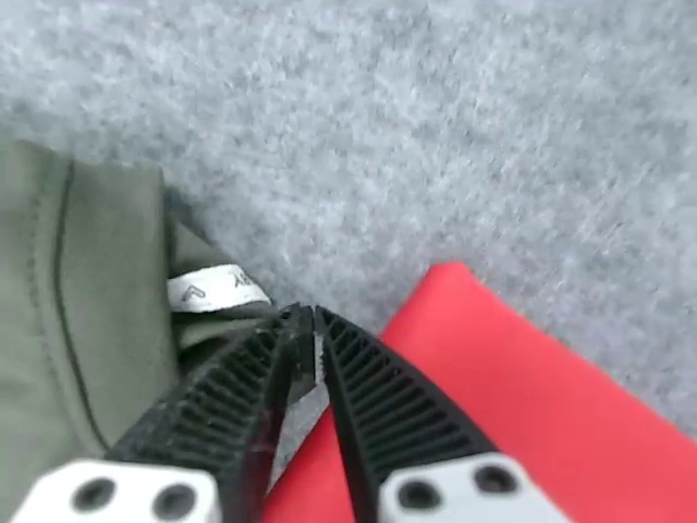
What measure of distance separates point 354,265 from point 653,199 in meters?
0.088

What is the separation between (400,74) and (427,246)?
0.147 feet

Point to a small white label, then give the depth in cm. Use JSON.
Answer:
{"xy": [212, 288], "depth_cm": 11.5}

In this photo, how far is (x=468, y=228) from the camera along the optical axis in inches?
5.29

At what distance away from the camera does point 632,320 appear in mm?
148

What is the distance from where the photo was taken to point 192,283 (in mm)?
112

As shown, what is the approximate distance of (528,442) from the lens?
0.416 ft

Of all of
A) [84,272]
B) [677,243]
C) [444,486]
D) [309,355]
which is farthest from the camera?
[677,243]

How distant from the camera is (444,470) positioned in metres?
0.077

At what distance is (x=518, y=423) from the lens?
0.126 m

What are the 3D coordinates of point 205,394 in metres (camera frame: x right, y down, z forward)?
(-0.026, 0.027, 0.096)

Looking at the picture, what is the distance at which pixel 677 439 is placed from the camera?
133mm

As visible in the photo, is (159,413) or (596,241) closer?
(159,413)

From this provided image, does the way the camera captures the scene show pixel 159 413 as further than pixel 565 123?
No

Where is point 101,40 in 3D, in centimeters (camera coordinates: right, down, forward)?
(-5.5, -4.9, 11.3)

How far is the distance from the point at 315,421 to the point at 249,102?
85 mm

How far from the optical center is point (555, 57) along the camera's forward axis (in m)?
0.129

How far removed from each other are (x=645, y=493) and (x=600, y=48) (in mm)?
121
